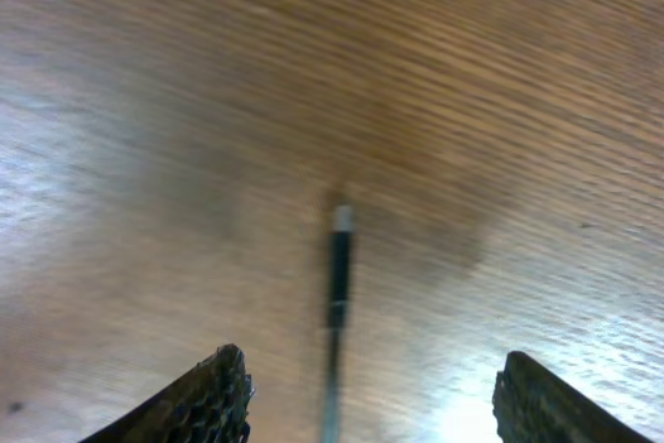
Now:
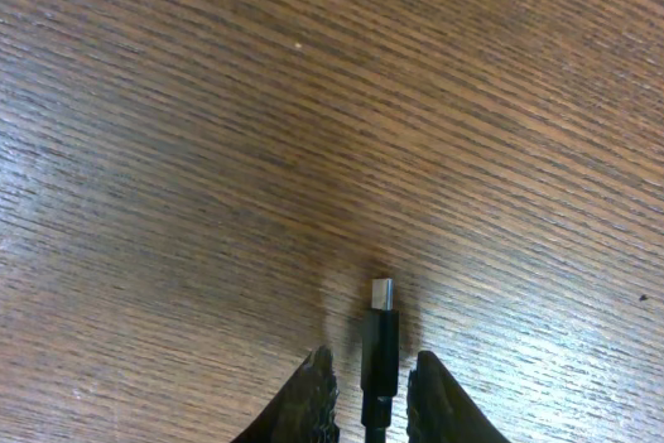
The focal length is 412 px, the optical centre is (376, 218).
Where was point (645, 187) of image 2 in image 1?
[576, 120]
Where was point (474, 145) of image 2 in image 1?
[415, 88]
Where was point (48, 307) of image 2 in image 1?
[82, 237]
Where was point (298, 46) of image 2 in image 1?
[264, 10]
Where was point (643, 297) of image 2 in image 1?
[583, 224]
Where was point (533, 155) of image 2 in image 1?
[469, 95]
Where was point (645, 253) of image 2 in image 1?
[583, 182]
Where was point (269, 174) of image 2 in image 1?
[245, 121]
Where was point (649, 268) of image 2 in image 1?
[587, 197]
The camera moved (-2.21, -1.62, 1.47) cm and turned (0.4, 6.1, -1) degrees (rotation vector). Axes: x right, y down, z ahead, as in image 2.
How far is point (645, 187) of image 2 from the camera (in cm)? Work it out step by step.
Match in image 1: (576, 120)
Lens distortion: small
Without the rotation = (576, 120) rotated by (-0.4, -6.1, 1) degrees = (526, 130)
Disparity in x = 526 - 645 = -119 px
Pixels from centre = 526 - 376 = 150 px
Depth = (focal length * move right - pixels from centre * move ahead) / disparity = (412 * (-2.21) - 150 * 1.47) / (-119) = (-910.52 - 220.5) / (-119) = -1131.02 / (-119) = 9.5 cm
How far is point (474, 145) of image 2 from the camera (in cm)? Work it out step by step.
Match in image 1: (415, 88)
Lens distortion: small
Without the rotation = (415, 88) rotated by (-0.4, -6.1, 1) degrees = (373, 92)
Disparity in x = 373 - 474 = -101 px
Pixels from centre = 373 - 376 = -3 px
Depth = (focal length * move right - pixels from centre * move ahead) / disparity = (412 * (-2.21) - (-3) * 1.47) / (-101) = (-910.52 - (-4.41)) / (-101) = -906.11 / (-101) = 9.0 cm
